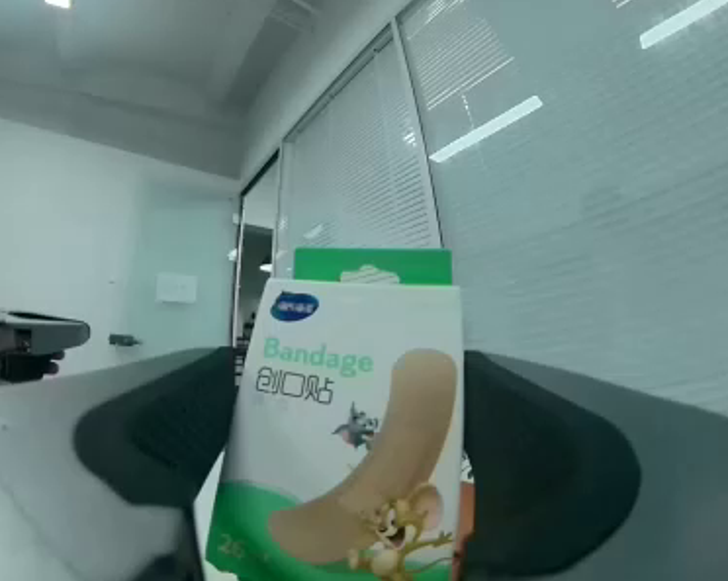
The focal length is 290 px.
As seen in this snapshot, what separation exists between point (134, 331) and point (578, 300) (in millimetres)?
2411

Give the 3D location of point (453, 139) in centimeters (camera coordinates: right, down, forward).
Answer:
(25.6, -40.5, 72.9)

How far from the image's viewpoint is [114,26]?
1244 mm

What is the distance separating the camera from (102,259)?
1684 mm

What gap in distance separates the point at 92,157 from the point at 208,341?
1.715m

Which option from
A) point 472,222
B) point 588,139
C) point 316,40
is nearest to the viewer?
point 588,139

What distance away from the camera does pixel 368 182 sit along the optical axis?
3.370ft

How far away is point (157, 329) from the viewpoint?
1.909 meters

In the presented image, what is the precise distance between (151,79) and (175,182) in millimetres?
1109

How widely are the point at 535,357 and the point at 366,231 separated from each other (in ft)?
2.170

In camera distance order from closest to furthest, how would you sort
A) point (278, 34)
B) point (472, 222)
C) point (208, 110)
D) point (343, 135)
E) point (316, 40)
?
point (472, 222) → point (343, 135) → point (316, 40) → point (278, 34) → point (208, 110)

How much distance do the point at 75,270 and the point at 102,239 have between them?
30.1 cm

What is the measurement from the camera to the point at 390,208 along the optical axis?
94.1 centimetres

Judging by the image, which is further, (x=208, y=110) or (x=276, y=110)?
(x=208, y=110)

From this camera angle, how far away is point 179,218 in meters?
2.021

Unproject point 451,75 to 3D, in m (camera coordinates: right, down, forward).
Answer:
(0.277, -0.625, 0.712)

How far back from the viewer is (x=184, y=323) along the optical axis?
2.030 metres

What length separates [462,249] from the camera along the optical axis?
0.728m

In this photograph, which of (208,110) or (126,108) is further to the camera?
(208,110)

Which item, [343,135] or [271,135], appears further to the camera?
[271,135]

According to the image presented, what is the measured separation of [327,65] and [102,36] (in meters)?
2.135

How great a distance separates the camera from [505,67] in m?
0.578

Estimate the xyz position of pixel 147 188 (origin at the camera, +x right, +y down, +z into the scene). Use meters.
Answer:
(-1.693, -0.706, 1.869)
